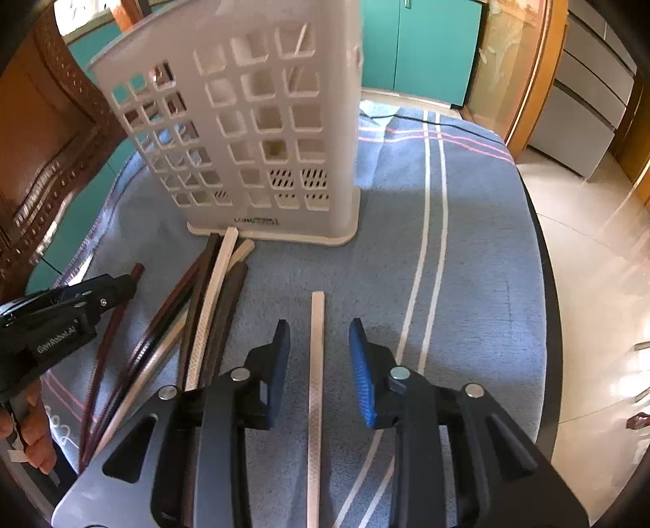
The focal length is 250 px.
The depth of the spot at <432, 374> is 115 millimeters.
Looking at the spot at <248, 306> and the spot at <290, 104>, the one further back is the spot at <248, 306>.
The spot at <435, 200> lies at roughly 166 millimeters from the camera.
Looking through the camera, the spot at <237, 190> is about 135 millimeters away.
